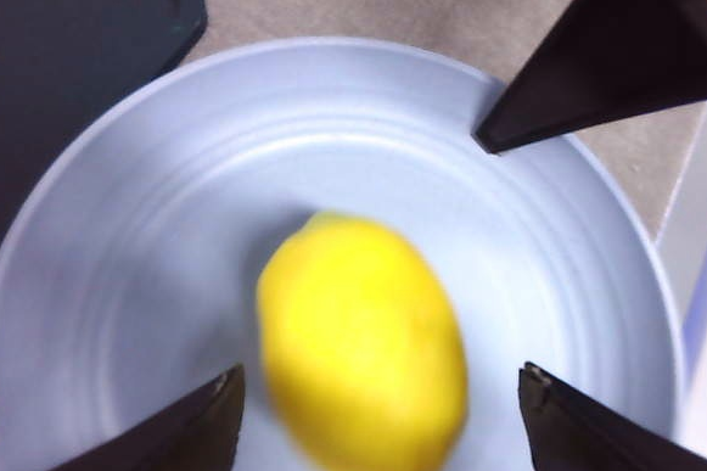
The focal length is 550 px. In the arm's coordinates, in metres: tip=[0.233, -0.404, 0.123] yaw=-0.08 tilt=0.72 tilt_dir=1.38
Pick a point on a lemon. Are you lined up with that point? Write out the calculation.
Lemon: at (360, 349)
Spot straight below the gripper: (375, 396)
Error right in the image ≈ -0.004 m
Error up in the image ≈ 0.013 m
Image right, in the arm's axes = (cos(yaw), sin(yaw)) = (cos(-0.08), sin(-0.08)) = (0.997, -0.080)
Image up, in the arm's axes = (-sin(yaw), cos(yaw)) = (0.080, 0.997)
Move = error right * image right + error up * image up = -0.004 * (0.997, -0.080) + 0.013 * (0.080, 0.997) = (-0.003, 0.013) m
New position = tip + move = (0.233, -0.404) + (-0.003, 0.013) = (0.230, -0.391) m
Distance to move = sqrt((-0.003)^2 + 0.013^2) = 0.013 m
Lined up (within 0.02 m)? 0.013 < 0.02, so yes
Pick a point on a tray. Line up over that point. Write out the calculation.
Tray: at (71, 63)
Spot straight below the gripper: (375, 396)
Error right in the image ≈ -0.135 m
Error up in the image ≈ 0.157 m
Image right, in the arm's axes = (cos(yaw), sin(yaw)) = (cos(-0.08), sin(-0.08)) = (0.997, -0.080)
Image up, in the arm's axes = (-sin(yaw), cos(yaw)) = (0.080, 0.997)
Move = error right * image right + error up * image up = -0.135 * (0.997, -0.080) + 0.157 * (0.080, 0.997) = (-0.122, 0.167) m
New position = tip + move = (0.233, -0.404) + (-0.122, 0.167) = (0.111, -0.237) m
Distance to move = sqrt((-0.122)^2 + 0.167^2) = 0.207 m
Already lined up (within 0.02 m)? 0.207 >= 0.02, so no
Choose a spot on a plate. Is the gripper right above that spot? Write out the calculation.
Plate: at (133, 247)
Spot straight below the gripper: (375, 396)
Error right in the image ≈ -0.086 m
Error up in the image ≈ 0.058 m
Image right, in the arm's axes = (cos(yaw), sin(yaw)) = (cos(-0.08), sin(-0.08)) = (0.997, -0.080)
Image up, in the arm's axes = (-sin(yaw), cos(yaw)) = (0.080, 0.997)
Move = error right * image right + error up * image up = -0.086 * (0.997, -0.080) + 0.058 * (0.080, 0.997) = (-0.081, 0.065) m
New position = tip + move = (0.233, -0.404) + (-0.081, 0.065) = (0.152, -0.339) m
Distance to move = sqrt((-0.081)^2 + 0.065^2) = 0.104 m
Lined up (within 0.02 m)? 0.104 >= 0.02, so no
